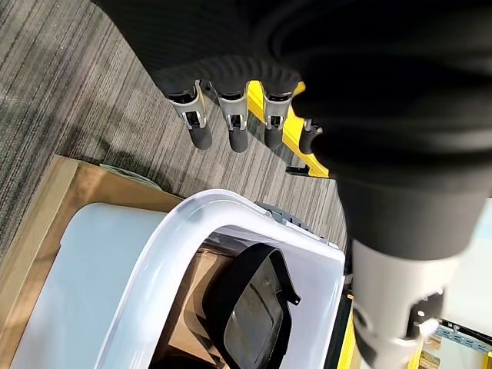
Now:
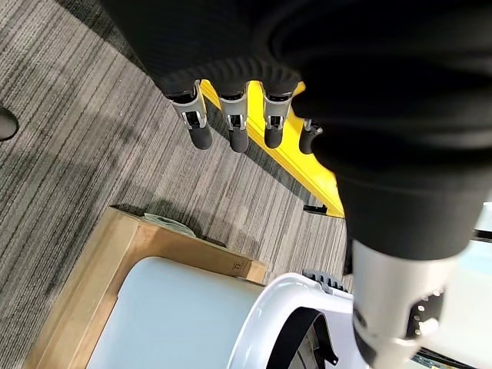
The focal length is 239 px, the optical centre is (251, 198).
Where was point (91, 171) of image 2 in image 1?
[30, 113]
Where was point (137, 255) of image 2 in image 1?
[81, 200]
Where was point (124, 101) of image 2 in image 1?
[64, 31]
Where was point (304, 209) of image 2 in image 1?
[287, 171]
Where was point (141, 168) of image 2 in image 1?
[92, 113]
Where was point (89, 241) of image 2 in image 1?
[36, 192]
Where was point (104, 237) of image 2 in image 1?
[47, 184]
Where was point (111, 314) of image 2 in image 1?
[54, 262]
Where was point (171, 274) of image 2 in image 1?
[111, 213]
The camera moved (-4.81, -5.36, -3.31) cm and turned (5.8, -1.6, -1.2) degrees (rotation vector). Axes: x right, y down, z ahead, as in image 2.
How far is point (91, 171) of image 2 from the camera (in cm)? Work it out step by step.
Match in image 1: (30, 113)
Lens distortion: small
Without the rotation = (30, 113) rotated by (-5.8, 1.6, 1.2) degrees = (50, 137)
Shift in x = 50 − 91 = -41 px
Pixels from centre = 50 − 251 = -201 px
Depth = (focal length × move right − pixels from centre × move ahead) / shift = (239 × (-4.81) − (-201) × (-3.31)) / (-41) = (-1149.59 − 665.31) / (-41) = -1814.9 / (-41) = 44.3 cm
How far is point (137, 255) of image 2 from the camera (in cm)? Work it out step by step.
Match in image 1: (81, 200)
Lens distortion: small
Without the rotation = (81, 200) rotated by (-5.8, 1.6, 1.2) degrees = (90, 221)
Shift in x = 90 − 137 = -47 px
Pixels from centre = 90 − 251 = -161 px
Depth = (focal length × move right − pixels from centre × move ahead) / shift = (239 × (-4.81) − (-161) × (-3.31)) / (-47) = (-1149.59 − 532.91) / (-47) = -1682.5 / (-47) = 35.8 cm
